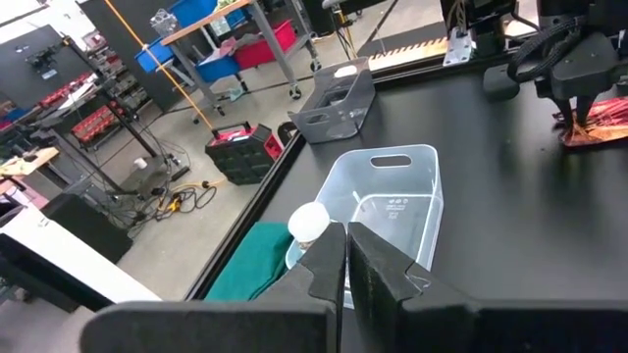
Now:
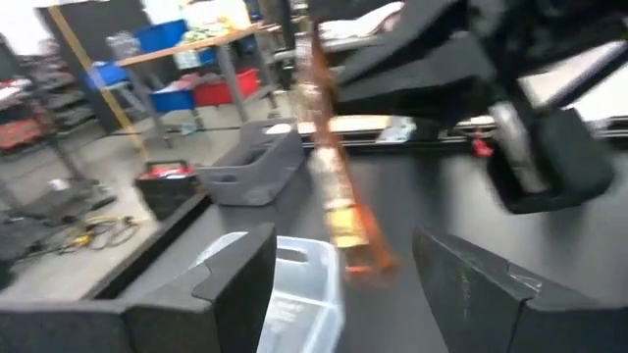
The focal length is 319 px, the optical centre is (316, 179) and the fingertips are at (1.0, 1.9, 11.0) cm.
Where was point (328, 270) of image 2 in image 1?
[431, 168]
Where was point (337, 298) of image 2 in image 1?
[439, 189]
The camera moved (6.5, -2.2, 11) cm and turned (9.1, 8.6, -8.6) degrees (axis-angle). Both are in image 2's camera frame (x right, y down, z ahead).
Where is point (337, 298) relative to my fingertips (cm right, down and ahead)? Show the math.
In image 1: (439, 189)
Lens distortion: small
Without the rotation = (439, 189) rotated by (-9.1, -8.6, 8.6) degrees = (382, 253)
Shift in x = 382 - 337 = 45 px
Pixels from centre = 382 - 316 = 66 px
Depth = (focal length * move right - pixels from centre * move ahead) / shift = (319 * 6.5 - 66 * 11) / 45 = (2073.5 - 726) / 45 = 1347.5 / 45 = 29.9 cm
Right of the camera = (x - centre x) * depth / focal length = (337 - 316) * 29.9 / 319 = 2.0 cm
Down from the camera = (y - centre y) * depth / focal length = (298 - 179) * 29.9 / 319 = 11.2 cm
Offset = (right, down, depth) - fingertips = (2.0, 11.2, 29.9) - (1.0, 1.9, 11.0) = (1.0, 9.3, 18.9) cm
Between the fingers? no
